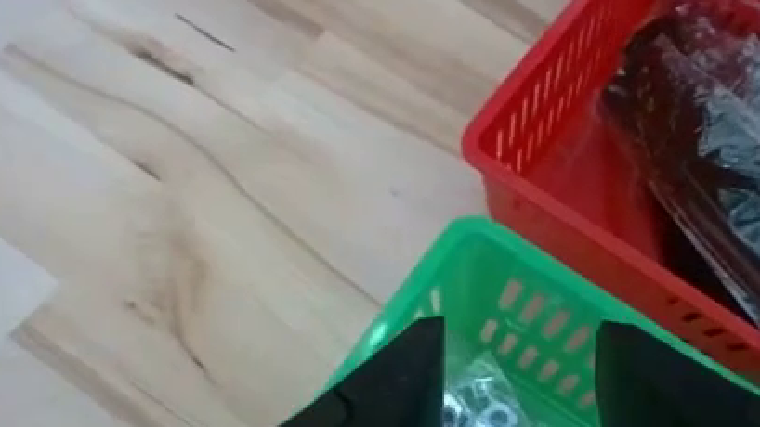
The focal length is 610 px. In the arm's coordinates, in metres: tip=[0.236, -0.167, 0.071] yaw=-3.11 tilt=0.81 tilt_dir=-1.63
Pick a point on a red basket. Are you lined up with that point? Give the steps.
Red basket: pixel (614, 104)
Spot straight below the gripper: (474, 408)
Offset right in the image ≈ 0.054 m
Offset up in the image ≈ 0.112 m
Image right, in the arm's axes = (cos(yaw), sin(yaw)) = (cos(-3.11), sin(-3.11)) = (-1.000, -0.032)
Image up, in the arm's axes = (-sin(yaw), cos(yaw)) = (0.032, -1.000)
Move = offset right × image right + offset up × image up = 0.054 × (-1.000, -0.032) + 0.112 × (0.032, -1.000) = (-0.050, -0.114) m
Target = tip + move = (0.236, -0.167) + (-0.050, -0.114) = (0.186, -0.281) m
Length of the move = √((-0.050)² + (-0.114)²) = 0.124 m
Lined up (within 0.02 m)? 0.124 ≥ 0.02, so no
